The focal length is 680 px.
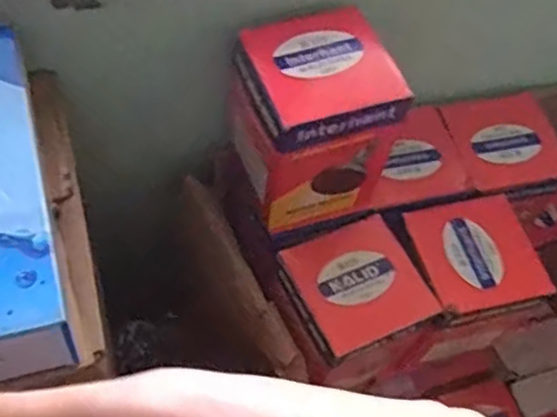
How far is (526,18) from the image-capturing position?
0.756 meters

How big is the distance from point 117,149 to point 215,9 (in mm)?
185

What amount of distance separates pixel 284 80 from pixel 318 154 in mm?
82

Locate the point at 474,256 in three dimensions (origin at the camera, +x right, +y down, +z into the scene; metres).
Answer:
(0.199, 0.050, 0.720)

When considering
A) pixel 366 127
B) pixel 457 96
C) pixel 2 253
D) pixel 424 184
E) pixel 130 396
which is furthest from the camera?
pixel 457 96

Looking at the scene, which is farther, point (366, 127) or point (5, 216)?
point (366, 127)

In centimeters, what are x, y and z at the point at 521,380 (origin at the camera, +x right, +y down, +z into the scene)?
(34.3, 24.4, 100.0)

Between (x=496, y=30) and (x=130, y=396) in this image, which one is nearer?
(x=130, y=396)

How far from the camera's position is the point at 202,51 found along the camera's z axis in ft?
2.156

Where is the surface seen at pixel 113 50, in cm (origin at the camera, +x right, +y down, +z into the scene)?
(-15.4, -14.7, 63.1)

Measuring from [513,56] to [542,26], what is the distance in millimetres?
45

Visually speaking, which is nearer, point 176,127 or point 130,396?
point 130,396

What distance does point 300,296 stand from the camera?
0.676 m

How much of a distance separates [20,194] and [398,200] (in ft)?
1.355

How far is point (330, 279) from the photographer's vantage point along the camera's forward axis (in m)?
0.678

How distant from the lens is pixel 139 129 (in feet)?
2.301

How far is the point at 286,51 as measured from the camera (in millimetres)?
608

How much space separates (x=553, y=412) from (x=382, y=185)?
475mm

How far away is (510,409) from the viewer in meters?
0.983

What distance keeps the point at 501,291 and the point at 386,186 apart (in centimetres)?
15.6

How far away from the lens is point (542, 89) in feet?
2.852

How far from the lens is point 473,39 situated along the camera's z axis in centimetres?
76.3

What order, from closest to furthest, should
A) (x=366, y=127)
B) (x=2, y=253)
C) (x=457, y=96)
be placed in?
(x=2, y=253), (x=366, y=127), (x=457, y=96)
